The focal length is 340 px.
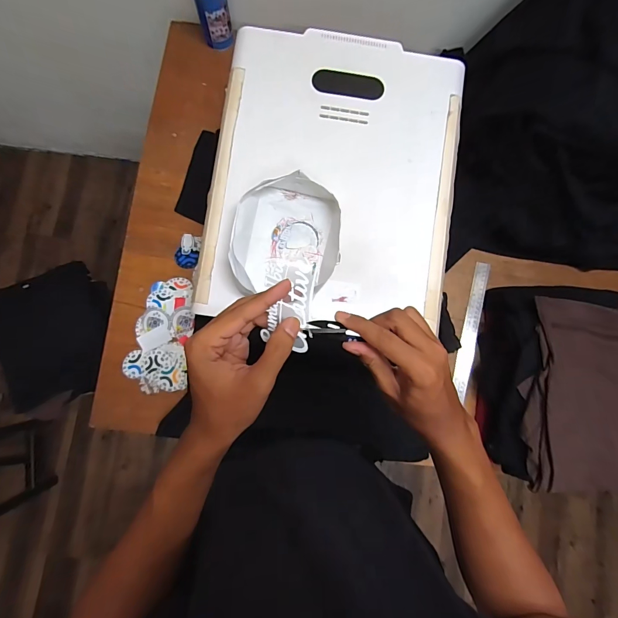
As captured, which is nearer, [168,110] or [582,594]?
[168,110]

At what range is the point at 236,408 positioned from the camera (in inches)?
11.03

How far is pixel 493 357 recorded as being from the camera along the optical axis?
0.659 m

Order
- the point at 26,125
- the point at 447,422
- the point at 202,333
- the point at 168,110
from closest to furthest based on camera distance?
the point at 202,333, the point at 447,422, the point at 168,110, the point at 26,125

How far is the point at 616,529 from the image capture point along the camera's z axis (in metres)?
1.435

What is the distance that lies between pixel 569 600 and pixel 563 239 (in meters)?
1.661

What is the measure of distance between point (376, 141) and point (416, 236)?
0.569 ft

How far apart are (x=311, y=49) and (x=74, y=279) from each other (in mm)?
805

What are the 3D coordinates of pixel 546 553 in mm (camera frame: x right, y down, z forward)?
(994, 1021, 1432)

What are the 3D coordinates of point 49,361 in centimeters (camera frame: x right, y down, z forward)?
(-67.3, 13.6, 88.9)

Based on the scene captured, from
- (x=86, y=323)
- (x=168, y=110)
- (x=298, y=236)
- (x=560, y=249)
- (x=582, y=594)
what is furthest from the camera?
(x=582, y=594)

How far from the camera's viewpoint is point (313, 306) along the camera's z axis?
1.769 ft

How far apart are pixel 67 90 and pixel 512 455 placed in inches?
85.16

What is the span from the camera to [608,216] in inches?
24.01

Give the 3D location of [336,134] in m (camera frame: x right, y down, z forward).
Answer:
(0.046, -0.294, 0.576)

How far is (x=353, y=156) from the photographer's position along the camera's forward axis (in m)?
0.571

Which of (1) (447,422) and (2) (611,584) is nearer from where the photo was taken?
(1) (447,422)

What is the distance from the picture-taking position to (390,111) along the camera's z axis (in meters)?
0.581

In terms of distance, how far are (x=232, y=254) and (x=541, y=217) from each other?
56.2 cm

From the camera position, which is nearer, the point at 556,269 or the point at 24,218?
the point at 556,269

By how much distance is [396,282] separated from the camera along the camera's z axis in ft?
1.822

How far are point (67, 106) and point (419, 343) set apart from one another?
80.04 inches

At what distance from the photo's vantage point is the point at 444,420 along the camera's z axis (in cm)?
32.0
